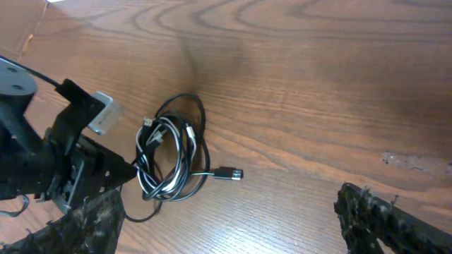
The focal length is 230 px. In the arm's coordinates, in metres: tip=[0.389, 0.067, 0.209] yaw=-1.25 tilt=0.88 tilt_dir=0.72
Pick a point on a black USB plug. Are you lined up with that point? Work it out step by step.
Black USB plug: pixel (224, 173)
Going straight down, the gripper lands at: (298, 212)
Error right in the picture ≈ -0.097 m
Error up in the picture ≈ 0.051 m
Picture right, in the arm's axes = (cos(yaw), sin(yaw)) = (cos(-1.25), sin(-1.25)) = (0.315, -0.949)
Picture up, in the arm's axes = (-sin(yaw), cos(yaw)) = (0.949, 0.315)
Move = error right × picture right + error up × picture up = -0.097 × (0.315, -0.949) + 0.051 × (0.949, 0.315) = (0.018, 0.108) m
Goal = tip + move = (0.389, 0.067) + (0.018, 0.108) = (0.407, 0.175) m
Distance to move = √(0.018² + 0.108²) = 0.109 m
Lined up (within 0.02 m)? 0.109 ≥ 0.02, so no
